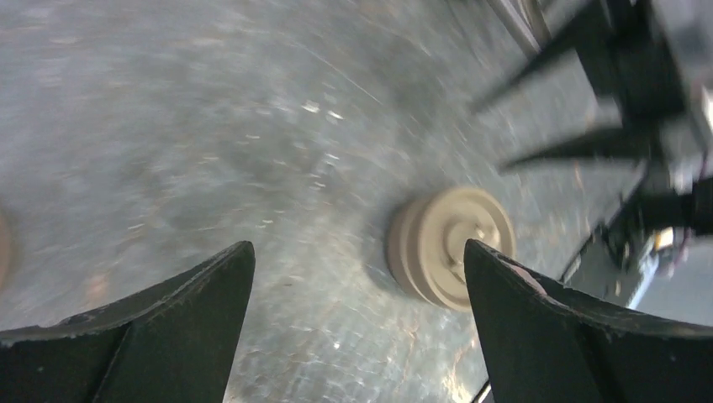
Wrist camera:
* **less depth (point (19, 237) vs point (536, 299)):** Point (536, 299)
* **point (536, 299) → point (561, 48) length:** 174 mm
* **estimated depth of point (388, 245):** 365 mm
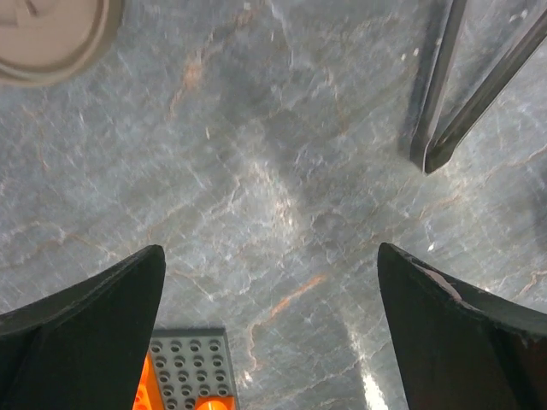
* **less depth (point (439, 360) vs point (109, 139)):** Point (439, 360)
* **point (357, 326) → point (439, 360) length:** 208 mm
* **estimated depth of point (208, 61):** 225 mm
